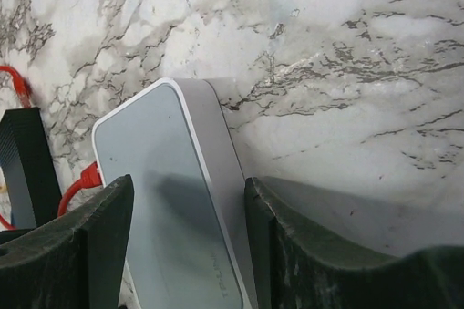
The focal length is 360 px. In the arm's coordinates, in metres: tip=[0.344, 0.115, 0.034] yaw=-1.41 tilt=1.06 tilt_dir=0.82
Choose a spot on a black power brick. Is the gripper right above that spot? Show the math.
Black power brick: pixel (21, 141)
Where the gripper would land: (187, 186)
Gap right in the image ≈ -0.219 m
Gap up in the image ≈ 0.002 m
Image right, in the arm's axes = (cos(yaw), sin(yaw)) = (cos(-1.41), sin(-1.41)) = (0.160, -0.987)
Image up, in the arm's axes = (-sin(yaw), cos(yaw)) = (0.987, 0.160)
Move = gap right × image right + gap up × image up = -0.219 × (0.160, -0.987) + 0.002 × (0.987, 0.160) = (-0.033, 0.216) m
Goal = tip + move = (0.344, 0.115) + (-0.033, 0.216) = (0.311, 0.331) m
Distance to move = √((-0.033)² + 0.216²) = 0.219 m
Lined up (within 0.02 m)? 0.219 ≥ 0.02, so no
